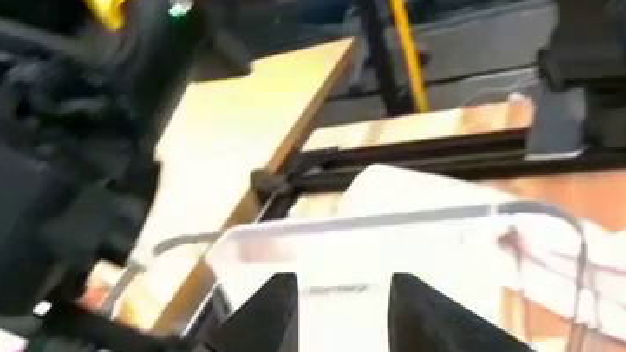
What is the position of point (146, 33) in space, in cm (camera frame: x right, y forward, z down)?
(-5.3, 17.7, -4.5)

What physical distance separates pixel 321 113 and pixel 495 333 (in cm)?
100.6

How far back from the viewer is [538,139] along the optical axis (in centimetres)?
63.8

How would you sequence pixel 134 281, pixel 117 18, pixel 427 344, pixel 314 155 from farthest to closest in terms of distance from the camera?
pixel 314 155 → pixel 134 281 → pixel 117 18 → pixel 427 344

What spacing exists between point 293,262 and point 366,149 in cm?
38.5

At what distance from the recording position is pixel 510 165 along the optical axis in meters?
0.626

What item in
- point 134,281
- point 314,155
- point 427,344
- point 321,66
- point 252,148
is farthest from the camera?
point 321,66

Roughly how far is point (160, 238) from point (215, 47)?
1.939 ft

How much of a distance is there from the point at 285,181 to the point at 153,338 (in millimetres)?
577

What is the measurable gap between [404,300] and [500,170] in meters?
0.575

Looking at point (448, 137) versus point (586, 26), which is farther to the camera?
point (448, 137)

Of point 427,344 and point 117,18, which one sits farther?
point 117,18

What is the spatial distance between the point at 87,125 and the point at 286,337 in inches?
4.60

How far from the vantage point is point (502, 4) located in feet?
11.396

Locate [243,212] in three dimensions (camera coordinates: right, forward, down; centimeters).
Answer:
(-9.8, 77.9, 5.1)

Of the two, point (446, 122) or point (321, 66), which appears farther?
point (321, 66)

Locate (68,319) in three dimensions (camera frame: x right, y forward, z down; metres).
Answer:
(-0.075, 0.165, 0.044)

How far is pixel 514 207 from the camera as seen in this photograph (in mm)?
343

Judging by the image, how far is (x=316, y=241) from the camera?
388mm

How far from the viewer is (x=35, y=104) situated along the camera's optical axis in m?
0.160

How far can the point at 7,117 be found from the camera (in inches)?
6.14

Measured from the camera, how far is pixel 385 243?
37.0cm

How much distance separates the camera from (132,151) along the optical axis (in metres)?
0.172
